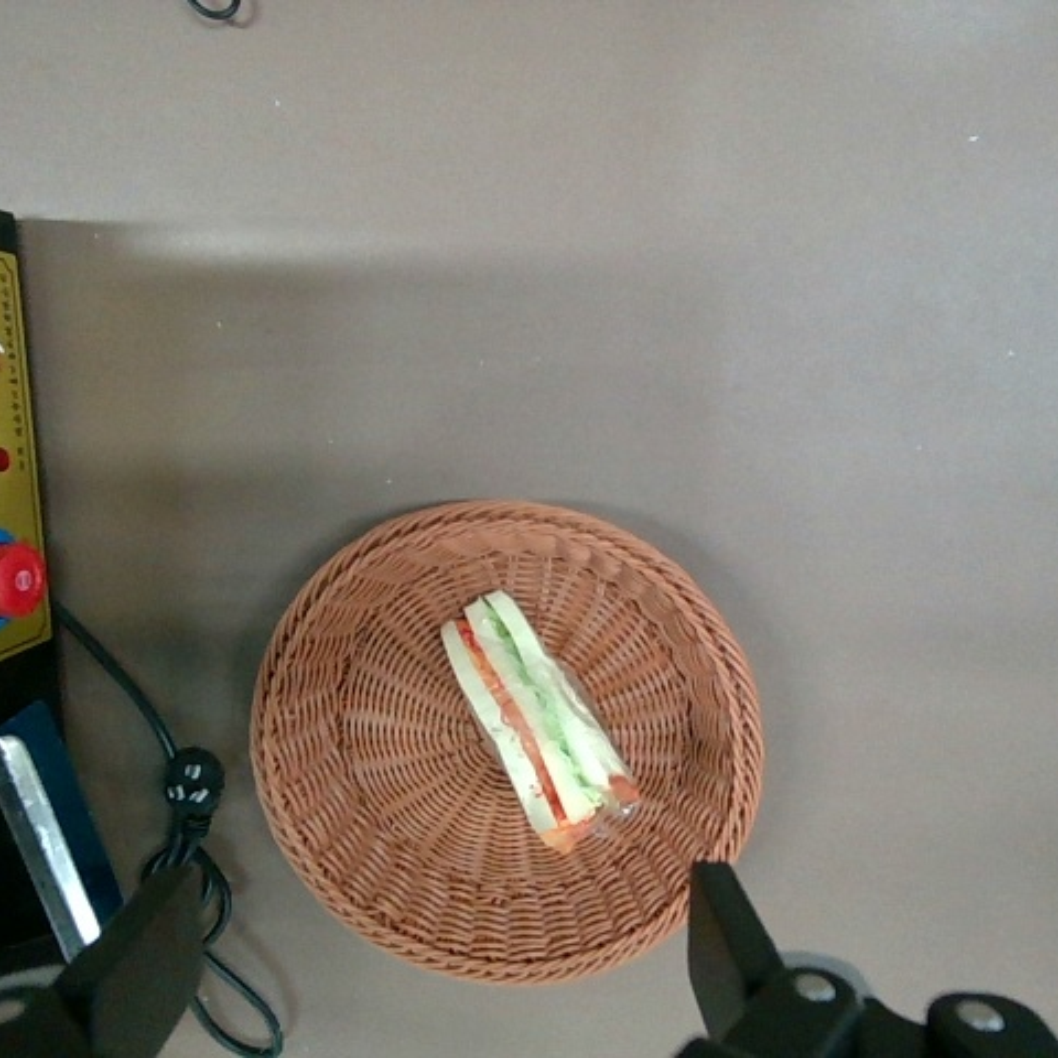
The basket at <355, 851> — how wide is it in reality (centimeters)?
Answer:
29.1 cm.
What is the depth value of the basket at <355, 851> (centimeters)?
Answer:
52.5 cm.
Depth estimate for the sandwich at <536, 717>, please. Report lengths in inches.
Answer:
17.2 in.
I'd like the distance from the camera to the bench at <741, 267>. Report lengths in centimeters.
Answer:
48.9 cm.
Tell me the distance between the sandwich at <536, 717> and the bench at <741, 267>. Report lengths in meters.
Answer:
0.277 m.
